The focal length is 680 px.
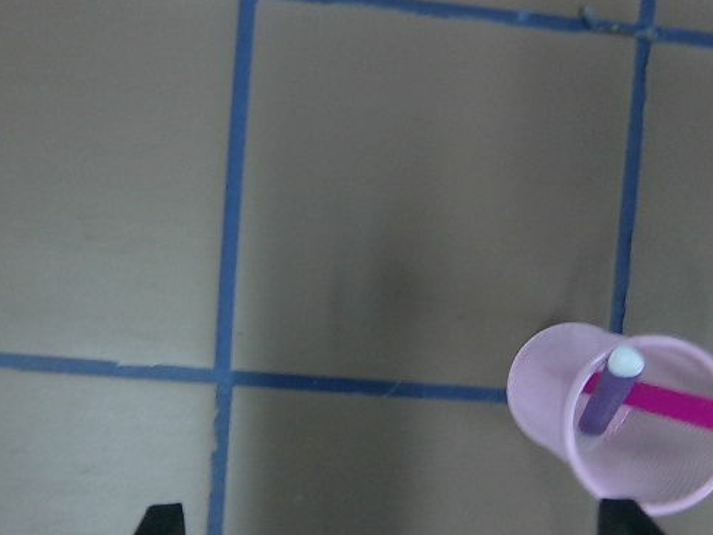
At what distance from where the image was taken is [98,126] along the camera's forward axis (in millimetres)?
398

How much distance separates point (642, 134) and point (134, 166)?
31.4 centimetres

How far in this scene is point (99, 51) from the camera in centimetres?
39.7

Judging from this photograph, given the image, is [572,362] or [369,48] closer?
[572,362]

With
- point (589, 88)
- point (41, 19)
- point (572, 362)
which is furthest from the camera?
point (589, 88)

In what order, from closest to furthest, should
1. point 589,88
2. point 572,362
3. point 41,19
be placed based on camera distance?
point 572,362, point 41,19, point 589,88

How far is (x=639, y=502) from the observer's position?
0.340m

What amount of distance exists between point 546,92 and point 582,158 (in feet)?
0.154

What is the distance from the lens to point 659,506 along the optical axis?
334mm

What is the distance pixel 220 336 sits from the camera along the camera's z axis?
16.06 inches

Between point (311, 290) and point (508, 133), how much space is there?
156mm

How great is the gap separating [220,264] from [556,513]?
0.263 metres

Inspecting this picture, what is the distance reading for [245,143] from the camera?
40.7 centimetres

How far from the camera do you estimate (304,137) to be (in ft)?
1.347

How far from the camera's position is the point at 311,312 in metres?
0.414

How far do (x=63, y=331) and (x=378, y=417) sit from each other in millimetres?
198

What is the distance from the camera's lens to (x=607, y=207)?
0.431 meters

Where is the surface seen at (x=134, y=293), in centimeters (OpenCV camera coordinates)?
(-13.3, 1.6, 40.3)

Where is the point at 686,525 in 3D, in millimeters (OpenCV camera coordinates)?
(213, 167, 442)

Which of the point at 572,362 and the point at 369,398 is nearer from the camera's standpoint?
the point at 572,362

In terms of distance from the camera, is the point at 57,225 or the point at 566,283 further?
the point at 566,283

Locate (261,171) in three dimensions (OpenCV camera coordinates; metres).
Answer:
(-0.057, -0.058, 0.408)

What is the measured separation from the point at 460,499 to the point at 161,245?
24.3 centimetres
